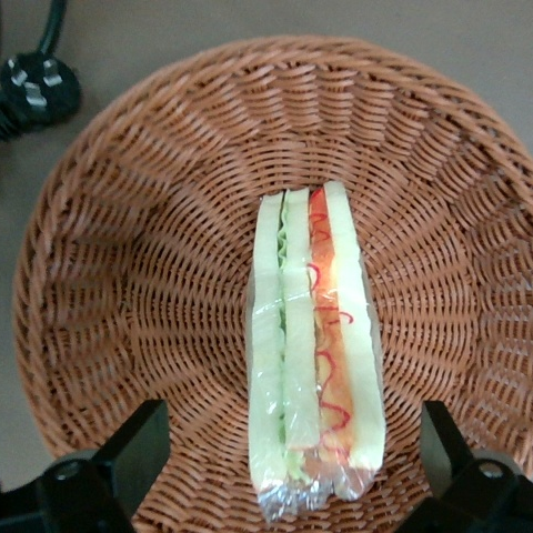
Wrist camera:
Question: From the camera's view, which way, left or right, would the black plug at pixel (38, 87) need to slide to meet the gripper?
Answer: right

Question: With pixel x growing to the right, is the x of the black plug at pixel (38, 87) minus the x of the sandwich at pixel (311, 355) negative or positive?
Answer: negative

